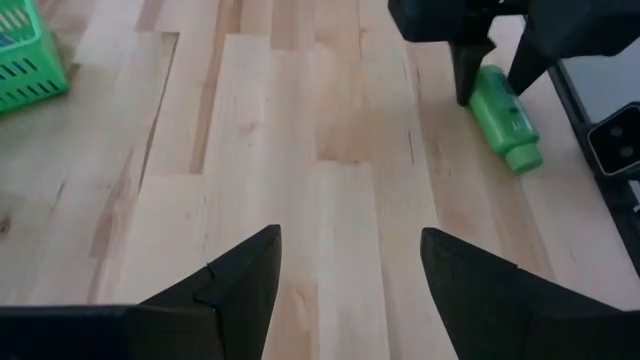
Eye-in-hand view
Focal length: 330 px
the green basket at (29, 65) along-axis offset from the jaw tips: 0.150 m.
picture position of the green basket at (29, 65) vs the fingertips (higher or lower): Higher.
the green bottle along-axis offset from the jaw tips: 0.163 m.
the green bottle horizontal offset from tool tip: 0.135 m to the right.
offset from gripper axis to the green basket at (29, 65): 0.223 m to the left, then 0.056 m up.
